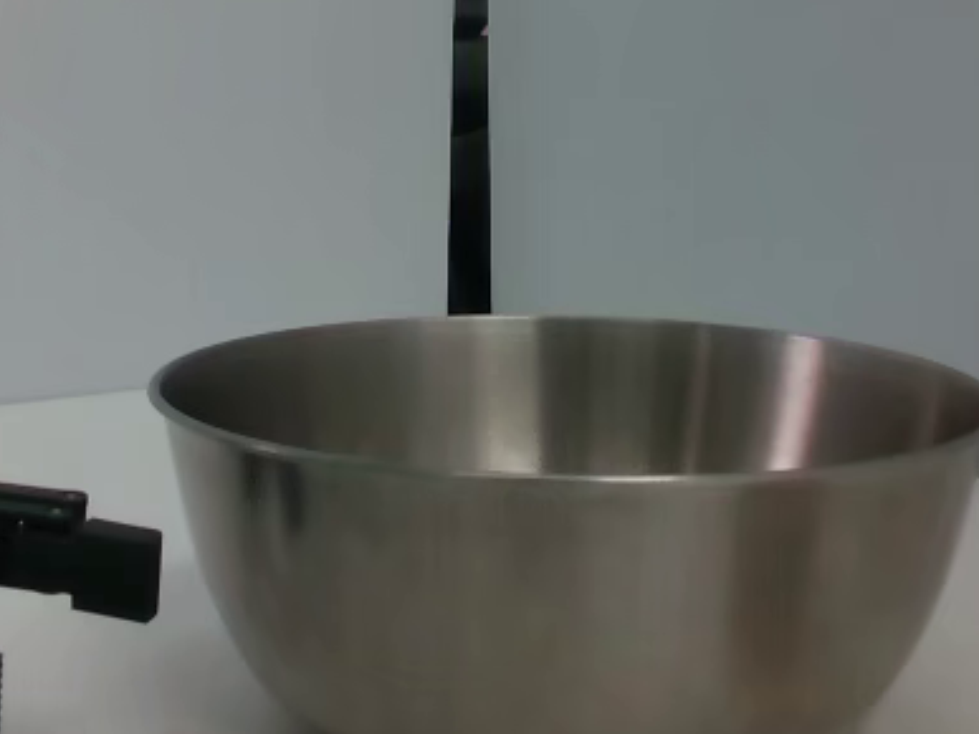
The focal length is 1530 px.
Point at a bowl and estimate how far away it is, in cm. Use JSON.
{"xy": [572, 560], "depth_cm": 30.7}
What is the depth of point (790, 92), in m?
0.769
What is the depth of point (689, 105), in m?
0.826
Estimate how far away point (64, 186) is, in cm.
85.5
